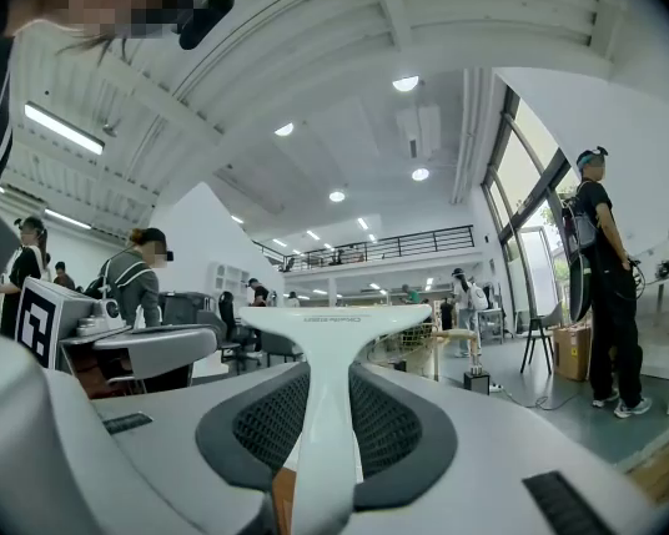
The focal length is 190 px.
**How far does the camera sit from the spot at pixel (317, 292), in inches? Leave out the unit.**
291.3

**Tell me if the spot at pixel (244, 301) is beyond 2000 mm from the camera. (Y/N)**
Y

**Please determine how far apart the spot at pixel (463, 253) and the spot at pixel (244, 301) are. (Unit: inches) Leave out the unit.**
247.6

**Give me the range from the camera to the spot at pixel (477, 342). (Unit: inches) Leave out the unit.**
28.7

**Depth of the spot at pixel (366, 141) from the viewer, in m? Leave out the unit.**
4.753

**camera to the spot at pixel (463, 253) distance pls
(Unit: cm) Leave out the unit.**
514.9

